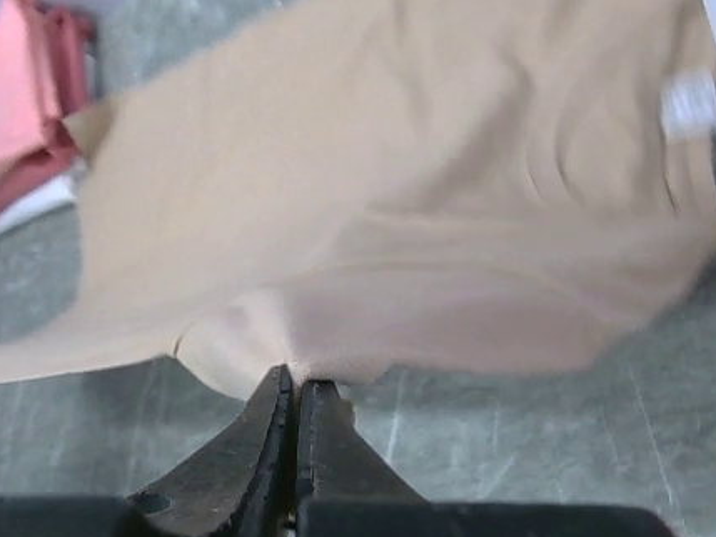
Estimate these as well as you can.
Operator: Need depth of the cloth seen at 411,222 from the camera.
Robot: 48.5 cm
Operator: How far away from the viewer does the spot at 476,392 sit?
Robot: 44.8 cm
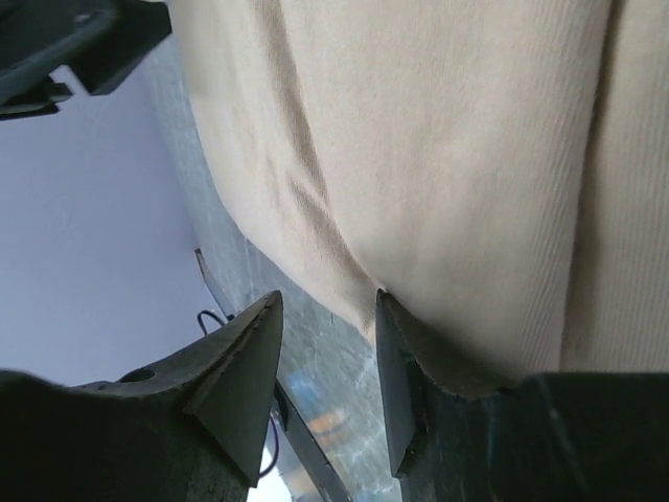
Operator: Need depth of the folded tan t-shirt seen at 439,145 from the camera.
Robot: 10.0 cm
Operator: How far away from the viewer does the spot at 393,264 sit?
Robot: 13.1 cm
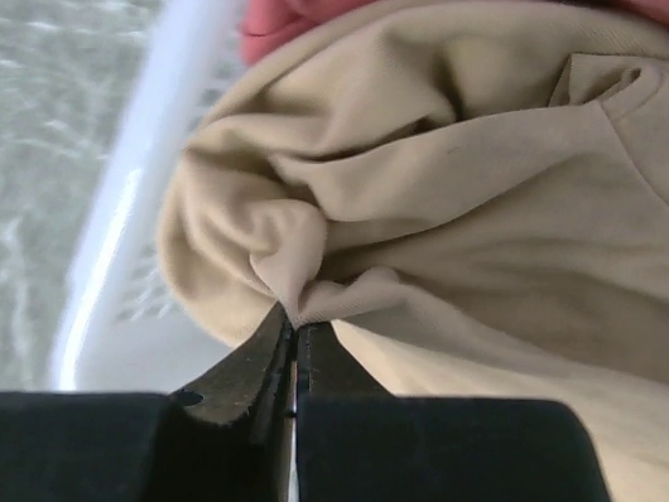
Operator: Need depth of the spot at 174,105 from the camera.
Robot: 15.5 cm
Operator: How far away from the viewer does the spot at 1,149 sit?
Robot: 32.5 cm
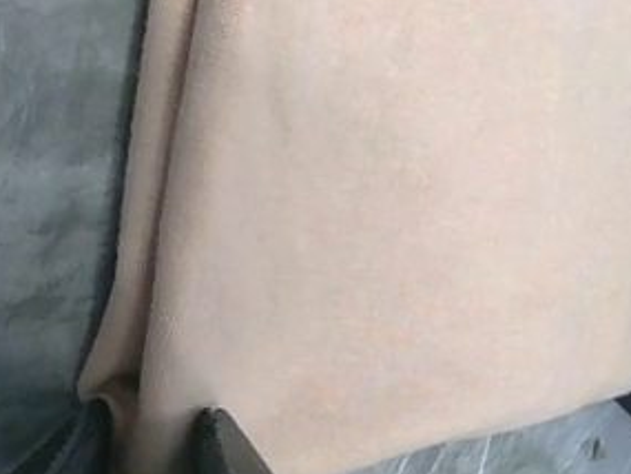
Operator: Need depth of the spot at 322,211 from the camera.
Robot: 16.5 cm
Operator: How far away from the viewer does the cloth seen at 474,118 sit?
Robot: 19.3 cm
